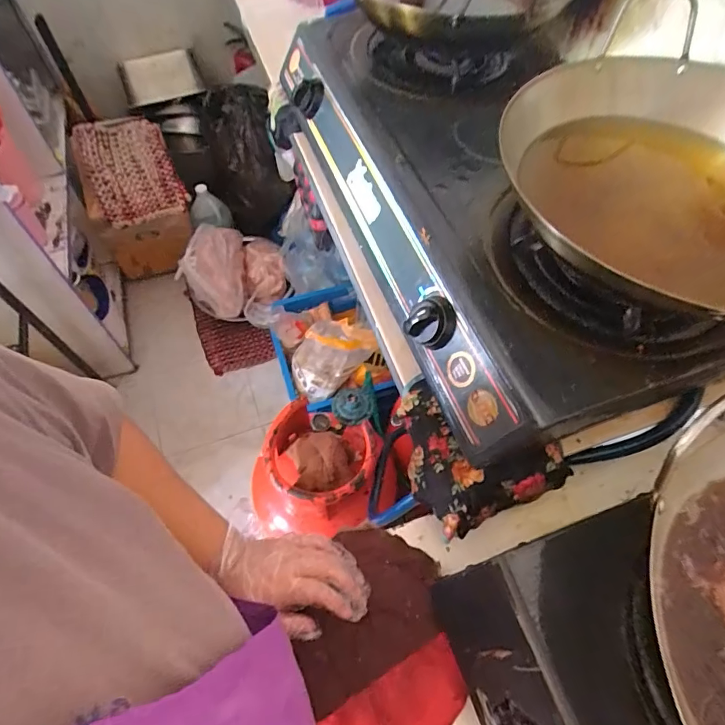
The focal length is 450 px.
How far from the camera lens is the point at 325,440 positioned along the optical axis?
32.53 inches

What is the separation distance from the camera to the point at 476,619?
16.96 inches

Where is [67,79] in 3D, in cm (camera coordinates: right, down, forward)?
(-110.6, -106.2, 167.0)

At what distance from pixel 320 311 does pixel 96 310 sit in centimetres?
67.7

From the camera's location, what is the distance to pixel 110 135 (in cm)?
145.5

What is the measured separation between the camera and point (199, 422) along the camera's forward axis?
1441mm

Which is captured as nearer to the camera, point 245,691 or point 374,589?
point 245,691

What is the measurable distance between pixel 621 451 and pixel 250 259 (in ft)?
4.387

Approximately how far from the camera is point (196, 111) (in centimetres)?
156.0

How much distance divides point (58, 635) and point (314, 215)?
3.536 ft

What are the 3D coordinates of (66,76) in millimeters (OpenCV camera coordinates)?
(-1094, -1060, 1650)

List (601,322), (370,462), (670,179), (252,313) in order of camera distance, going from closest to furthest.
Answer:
(601,322) → (670,179) → (370,462) → (252,313)

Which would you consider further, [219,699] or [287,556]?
[287,556]

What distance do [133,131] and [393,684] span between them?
1753 mm

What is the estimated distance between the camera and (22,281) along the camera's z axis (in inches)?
42.35

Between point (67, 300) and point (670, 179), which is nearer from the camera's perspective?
point (670, 179)

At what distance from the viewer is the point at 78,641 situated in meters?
0.165

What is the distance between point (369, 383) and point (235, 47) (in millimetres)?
1464

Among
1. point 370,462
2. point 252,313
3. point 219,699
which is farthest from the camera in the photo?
point 252,313

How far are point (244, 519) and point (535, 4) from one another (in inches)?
24.92

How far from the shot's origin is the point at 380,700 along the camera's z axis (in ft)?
1.348

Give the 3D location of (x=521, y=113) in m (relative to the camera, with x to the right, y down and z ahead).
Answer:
(0.147, -0.231, 0.412)

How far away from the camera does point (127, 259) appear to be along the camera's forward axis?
156.3 centimetres
